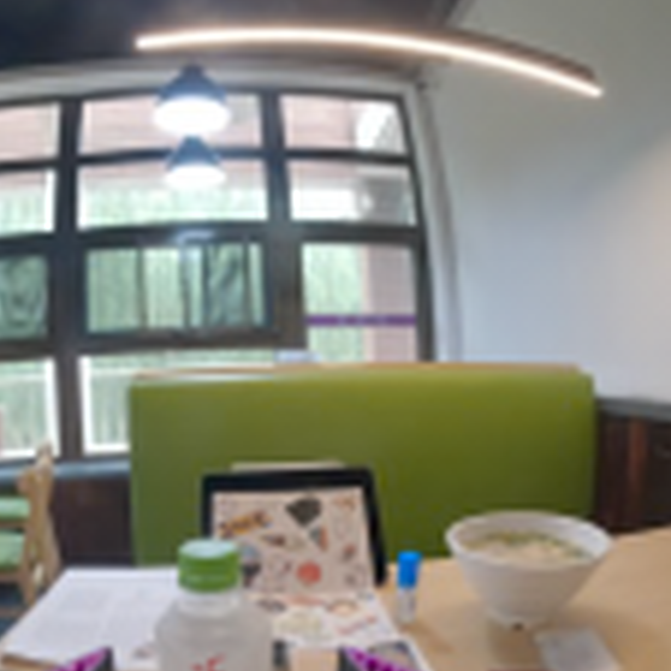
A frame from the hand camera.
Work out which of pixel (2, 495) and pixel (620, 282) is closer to the camera. Reply in plain English. -> In the depth comparison of pixel (2, 495) and pixel (620, 282), the closer one is pixel (620, 282).
Which one is farther, camera-wise: pixel (359, 258) or pixel (234, 513)? Reply in plain English. -> Of pixel (359, 258) and pixel (234, 513), the one with the larger depth is pixel (359, 258).
Check which of pixel (74, 181) and pixel (489, 56) is farther from the camera. Reply in plain English. -> Of pixel (74, 181) and pixel (489, 56), the more distant from the viewpoint is pixel (74, 181).
Estimate the distance that separates pixel (620, 282) and pixel (359, 258). Reply in plain English. -> The estimated distance from pixel (359, 258) to pixel (620, 282) is 1.96 m.
What is the distance between the camera and pixel (377, 74)? Reply in plain English. -> The distance between the lens and pixel (377, 74) is 3.31 m.
Length of the straight line joining pixel (74, 181) and pixel (377, 74)? Reply in plain English. -> Measured in 3D, the distance from pixel (74, 181) to pixel (377, 74) is 2.13 m.
